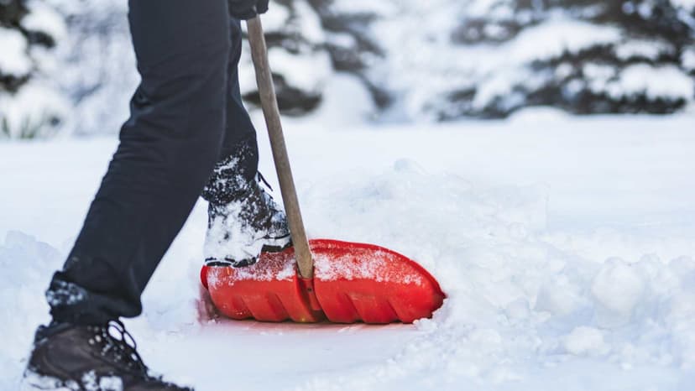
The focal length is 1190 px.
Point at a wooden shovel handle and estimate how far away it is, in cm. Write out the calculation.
Position in the image: (279, 144)
Opposite edges: (253, 18), (309, 278)
Span in pixels = sqrt((309 - 253)**2 + (278 - 18)**2) = 266 px
Actual span ~ 51.8 cm
Distance from the camera = focal length * actual span / span in pixels = 1190 * 51.8 / 266 = 231.7 cm
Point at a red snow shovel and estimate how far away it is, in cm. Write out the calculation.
Position in the image: (316, 261)
Opposite edges: (248, 22), (364, 321)
Span in pixels = sqrt((364 - 248)**2 + (321 - 22)**2) = 321 px
Actual span ~ 67.3 cm
Distance from the camera = focal length * actual span / span in pixels = 1190 * 67.3 / 321 = 249.5 cm
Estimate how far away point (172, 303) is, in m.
2.666
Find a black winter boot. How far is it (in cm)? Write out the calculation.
Position in the image: (245, 227)
Opposite edges: (206, 263), (274, 201)
Span in pixels = sqrt((274 - 206)**2 + (263 - 201)**2) = 92 px
Actual span ~ 19.0 cm
Distance from the camera = focal length * actual span / span in pixels = 1190 * 19.0 / 92 = 245.8 cm
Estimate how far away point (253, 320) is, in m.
2.663
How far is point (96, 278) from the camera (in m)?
1.897
